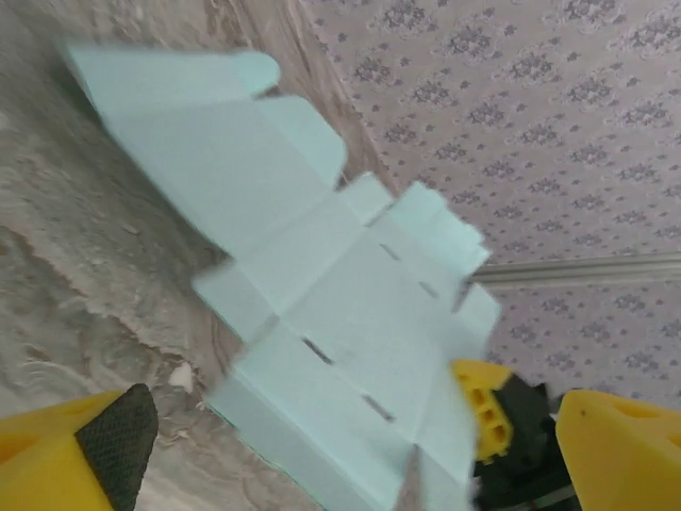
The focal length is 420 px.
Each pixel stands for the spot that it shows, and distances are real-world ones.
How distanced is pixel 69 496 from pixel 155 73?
260 mm

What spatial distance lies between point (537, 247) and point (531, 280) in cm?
8.2

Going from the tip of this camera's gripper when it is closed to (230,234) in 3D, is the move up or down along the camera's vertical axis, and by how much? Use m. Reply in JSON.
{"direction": "up", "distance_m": 0.047}

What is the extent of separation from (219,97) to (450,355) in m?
0.248

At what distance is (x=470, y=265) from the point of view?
15.00 inches

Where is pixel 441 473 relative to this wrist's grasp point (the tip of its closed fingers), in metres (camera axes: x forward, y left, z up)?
(0.133, -0.051, -0.083)

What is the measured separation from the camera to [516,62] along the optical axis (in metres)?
0.520

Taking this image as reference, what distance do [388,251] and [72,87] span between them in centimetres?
23.0

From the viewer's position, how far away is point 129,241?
25.5 centimetres

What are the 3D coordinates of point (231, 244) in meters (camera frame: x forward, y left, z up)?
(0.231, 0.063, 0.007)

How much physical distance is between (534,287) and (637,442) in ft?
2.912

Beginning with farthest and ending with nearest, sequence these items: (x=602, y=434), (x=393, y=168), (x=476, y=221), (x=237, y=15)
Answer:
1. (x=476, y=221)
2. (x=393, y=168)
3. (x=237, y=15)
4. (x=602, y=434)

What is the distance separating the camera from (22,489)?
60mm

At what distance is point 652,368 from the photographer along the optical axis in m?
0.712

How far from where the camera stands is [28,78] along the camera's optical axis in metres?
0.212

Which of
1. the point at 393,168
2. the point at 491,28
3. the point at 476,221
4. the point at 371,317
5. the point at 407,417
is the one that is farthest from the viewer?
the point at 476,221

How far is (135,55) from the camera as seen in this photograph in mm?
258

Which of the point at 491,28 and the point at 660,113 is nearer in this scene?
the point at 491,28

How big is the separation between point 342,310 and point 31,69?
0.211 m

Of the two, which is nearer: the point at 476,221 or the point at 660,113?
the point at 660,113

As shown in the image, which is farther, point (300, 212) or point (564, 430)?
point (300, 212)

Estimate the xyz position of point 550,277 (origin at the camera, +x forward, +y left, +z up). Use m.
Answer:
(0.865, -0.427, -0.044)

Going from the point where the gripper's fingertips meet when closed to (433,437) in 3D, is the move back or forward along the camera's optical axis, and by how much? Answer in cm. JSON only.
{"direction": "forward", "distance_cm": 14.3}

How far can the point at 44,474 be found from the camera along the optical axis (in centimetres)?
6.3

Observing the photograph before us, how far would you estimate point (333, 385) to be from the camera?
217 millimetres

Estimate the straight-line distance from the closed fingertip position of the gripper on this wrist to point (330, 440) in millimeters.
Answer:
116

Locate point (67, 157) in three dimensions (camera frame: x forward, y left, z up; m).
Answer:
(0.226, 0.152, 0.054)
